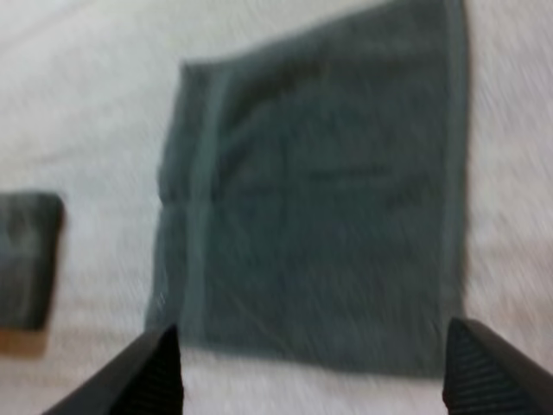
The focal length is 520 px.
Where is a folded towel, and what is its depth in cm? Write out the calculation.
Position in the image: (27, 258)
Edge pixels: (31, 193), (31, 328)
Apparent size = 328 - 193 = 135 px
Actual size ~ 14.7 cm
Depth = focal length * actual size / apparent size = 520 * 14.7 / 135 = 56.6 cm
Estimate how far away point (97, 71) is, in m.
0.63
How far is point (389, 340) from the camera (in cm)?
36.3
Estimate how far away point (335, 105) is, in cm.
43.2
